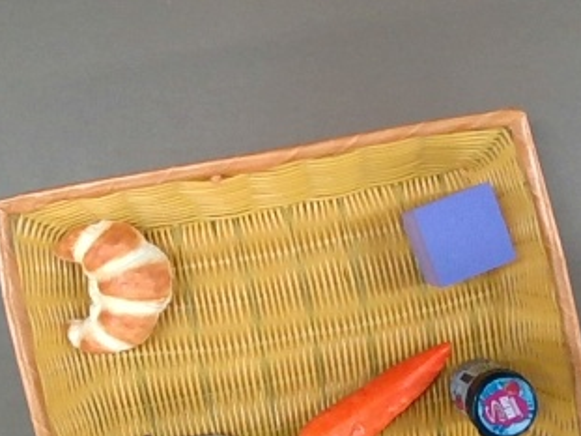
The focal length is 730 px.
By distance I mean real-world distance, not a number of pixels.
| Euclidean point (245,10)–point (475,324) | 31.7cm |
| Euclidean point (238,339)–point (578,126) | 33.1cm |
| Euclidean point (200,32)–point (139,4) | 5.4cm |
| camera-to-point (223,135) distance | 59.5cm |
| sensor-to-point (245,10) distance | 60.0cm |
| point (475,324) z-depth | 57.7cm |
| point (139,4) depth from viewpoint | 60.1cm |
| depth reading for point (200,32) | 59.9cm |
